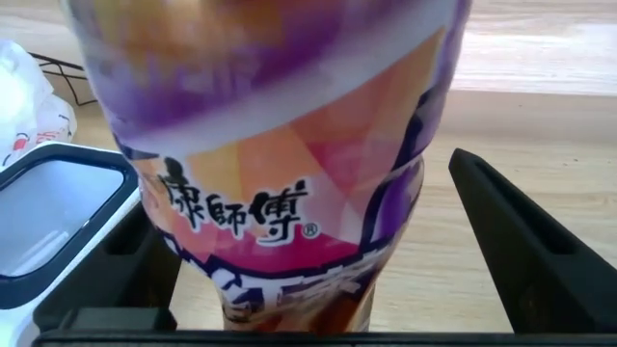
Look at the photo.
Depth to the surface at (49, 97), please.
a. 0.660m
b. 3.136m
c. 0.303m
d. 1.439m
c.
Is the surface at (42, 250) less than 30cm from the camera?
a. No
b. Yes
b.
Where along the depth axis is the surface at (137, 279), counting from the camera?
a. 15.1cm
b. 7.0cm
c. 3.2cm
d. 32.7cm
b.
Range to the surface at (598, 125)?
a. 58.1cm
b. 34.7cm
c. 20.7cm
b.
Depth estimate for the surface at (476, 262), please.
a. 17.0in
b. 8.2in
b.
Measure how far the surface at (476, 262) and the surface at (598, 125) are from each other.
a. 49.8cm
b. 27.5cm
b.
